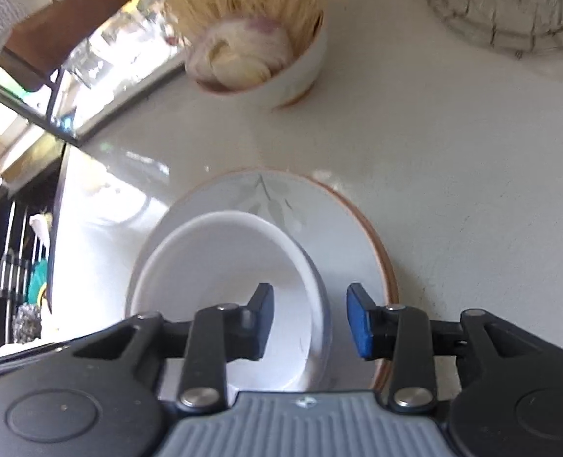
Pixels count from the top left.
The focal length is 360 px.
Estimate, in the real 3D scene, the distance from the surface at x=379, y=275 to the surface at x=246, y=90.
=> 15.7 centimetres
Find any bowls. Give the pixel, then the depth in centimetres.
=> x=224, y=265, 18.3 centimetres
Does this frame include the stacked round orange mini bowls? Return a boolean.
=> false
